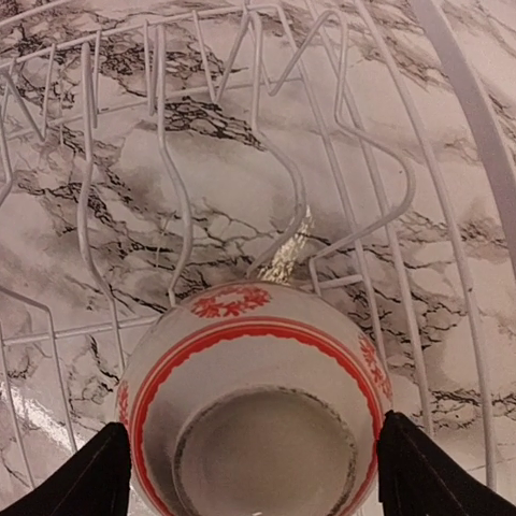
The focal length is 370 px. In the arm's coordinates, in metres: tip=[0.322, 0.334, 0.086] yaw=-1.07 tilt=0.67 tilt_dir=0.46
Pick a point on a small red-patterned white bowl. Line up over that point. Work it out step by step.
Small red-patterned white bowl: pixel (254, 392)
Going straight down, the gripper lands at: (251, 443)
Offset right in the picture: about 0.001 m
Offset up in the picture: about 0.016 m
Picture right, in the arm's axes = (cos(yaw), sin(yaw)) = (cos(-1.07), sin(-1.07)) = (0.480, -0.877)
Picture up, in the arm's axes = (-sin(yaw), cos(yaw)) = (0.877, 0.480)
Move = offset right * picture right + offset up * picture up = 0.001 * (0.480, -0.877) + 0.016 * (0.877, 0.480) = (0.015, 0.007) m
New position = tip + move = (0.322, 0.334) + (0.015, 0.007) = (0.337, 0.341) m
Length of the move = sqrt(0.015^2 + 0.007^2) = 0.017 m
Lined up already (within 0.02 m)? 0.017 < 0.02, so yes
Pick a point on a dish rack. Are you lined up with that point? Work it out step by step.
Dish rack: pixel (335, 115)
Going straight down, the gripper lands at: (251, 443)
Offset right in the picture: about 0.054 m
Offset up in the picture: about 0.152 m
Picture right, in the arm's axes = (cos(yaw), sin(yaw)) = (cos(-1.07), sin(-1.07)) = (0.480, -0.877)
Picture up, in the arm's axes = (-sin(yaw), cos(yaw)) = (0.877, 0.480)
Move = offset right * picture right + offset up * picture up = 0.054 * (0.480, -0.877) + 0.152 * (0.877, 0.480) = (0.159, 0.026) m
New position = tip + move = (0.322, 0.334) + (0.159, 0.026) = (0.481, 0.360) m
Length of the move = sqrt(0.159^2 + 0.026^2) = 0.161 m
Lined up (within 0.02 m)? 0.161 >= 0.02, so no
